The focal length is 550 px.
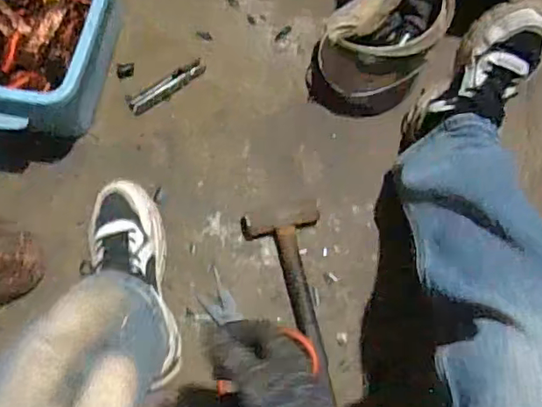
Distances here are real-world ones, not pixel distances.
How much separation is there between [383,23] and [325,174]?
22.4 centimetres

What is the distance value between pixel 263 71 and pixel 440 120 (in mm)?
282

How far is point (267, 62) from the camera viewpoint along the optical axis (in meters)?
0.847

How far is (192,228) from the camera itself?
0.782 m

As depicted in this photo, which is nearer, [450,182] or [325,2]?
[450,182]

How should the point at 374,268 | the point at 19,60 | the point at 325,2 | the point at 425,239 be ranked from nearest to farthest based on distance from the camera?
1. the point at 425,239
2. the point at 19,60
3. the point at 374,268
4. the point at 325,2

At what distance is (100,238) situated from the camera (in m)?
0.696

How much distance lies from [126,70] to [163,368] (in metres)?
0.430

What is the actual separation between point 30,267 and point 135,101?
0.912 feet

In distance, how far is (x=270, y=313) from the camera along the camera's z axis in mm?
754

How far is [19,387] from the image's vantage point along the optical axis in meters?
0.253

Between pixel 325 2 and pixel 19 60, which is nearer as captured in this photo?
pixel 19 60

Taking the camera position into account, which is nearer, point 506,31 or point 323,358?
point 506,31

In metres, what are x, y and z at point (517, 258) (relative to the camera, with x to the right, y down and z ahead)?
(0.228, 0.051, 0.503)

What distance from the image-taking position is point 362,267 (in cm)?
77.4

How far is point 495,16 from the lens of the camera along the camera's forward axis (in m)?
0.653

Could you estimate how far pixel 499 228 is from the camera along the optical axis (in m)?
0.543

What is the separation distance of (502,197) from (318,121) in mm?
324

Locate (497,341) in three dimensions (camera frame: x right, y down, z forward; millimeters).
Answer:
(183, 111, 436)

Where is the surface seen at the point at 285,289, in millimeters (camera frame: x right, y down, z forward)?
(20, 120, 760)

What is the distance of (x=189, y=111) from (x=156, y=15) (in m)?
0.162

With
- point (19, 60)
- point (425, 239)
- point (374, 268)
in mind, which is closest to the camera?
point (425, 239)

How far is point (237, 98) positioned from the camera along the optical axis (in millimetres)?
831
